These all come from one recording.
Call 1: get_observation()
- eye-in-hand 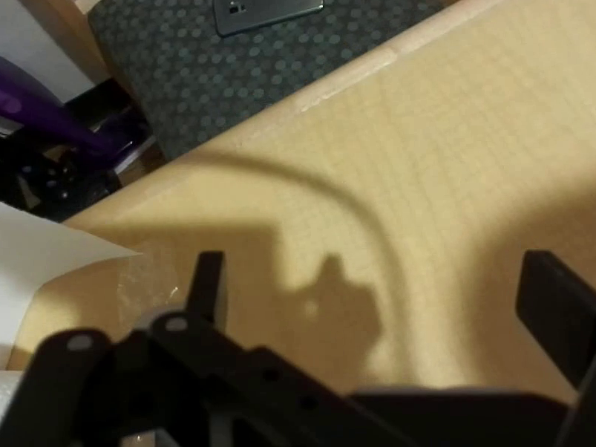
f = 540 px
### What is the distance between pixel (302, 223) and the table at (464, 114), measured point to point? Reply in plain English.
approx 12.3 cm

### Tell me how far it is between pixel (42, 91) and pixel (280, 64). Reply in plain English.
That's roughly 59.2 cm.

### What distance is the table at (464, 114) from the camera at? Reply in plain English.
Roughly 34.6 cm.

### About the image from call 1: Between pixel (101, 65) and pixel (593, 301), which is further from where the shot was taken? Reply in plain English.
Farther: pixel (101, 65)

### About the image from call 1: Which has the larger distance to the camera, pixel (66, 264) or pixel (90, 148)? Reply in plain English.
Probably pixel (90, 148).

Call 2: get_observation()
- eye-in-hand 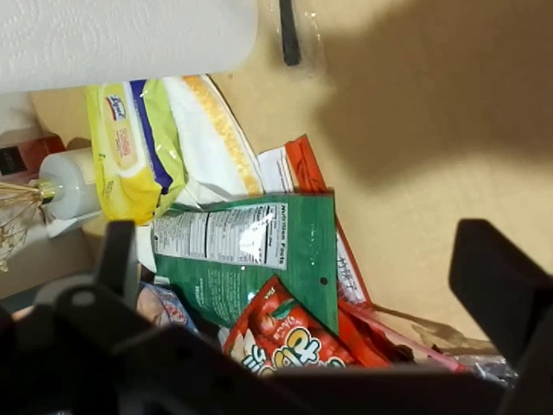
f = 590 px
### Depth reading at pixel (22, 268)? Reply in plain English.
It's 68.5 cm away.

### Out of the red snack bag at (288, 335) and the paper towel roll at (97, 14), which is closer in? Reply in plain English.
The paper towel roll, by the look of it.

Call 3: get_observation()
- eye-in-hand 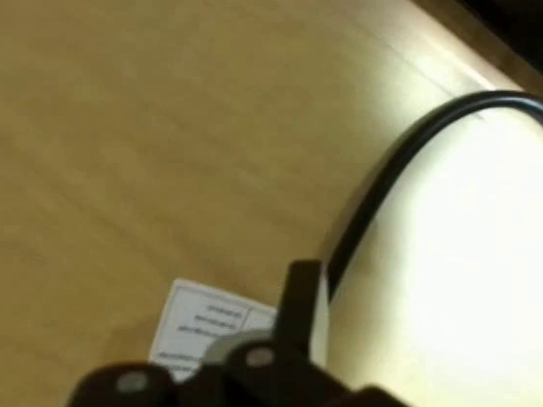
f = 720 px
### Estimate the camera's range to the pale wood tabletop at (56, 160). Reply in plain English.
Roughly 29.2 cm from the viewpoint.

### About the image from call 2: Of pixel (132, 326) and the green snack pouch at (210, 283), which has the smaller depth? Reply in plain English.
Closer: pixel (132, 326)

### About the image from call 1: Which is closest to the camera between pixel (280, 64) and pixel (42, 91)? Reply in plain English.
Pixel (280, 64) sits closer.

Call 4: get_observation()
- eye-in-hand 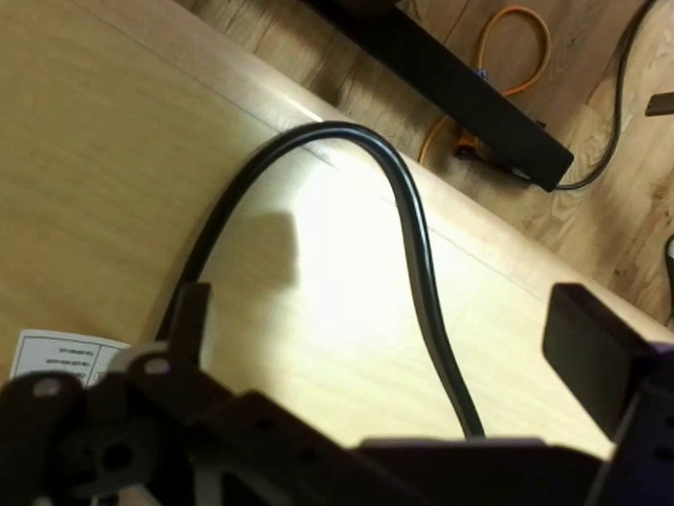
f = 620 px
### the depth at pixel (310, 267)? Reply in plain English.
Around 28.2 cm.

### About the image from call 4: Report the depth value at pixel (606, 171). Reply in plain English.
Pixel (606, 171) sits about 125.5 cm away.

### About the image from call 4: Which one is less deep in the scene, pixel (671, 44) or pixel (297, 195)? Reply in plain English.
The nearer one is pixel (297, 195).

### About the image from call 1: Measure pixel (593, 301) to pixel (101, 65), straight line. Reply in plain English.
About 108.7 cm.

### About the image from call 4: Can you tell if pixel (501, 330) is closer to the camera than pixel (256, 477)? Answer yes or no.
no

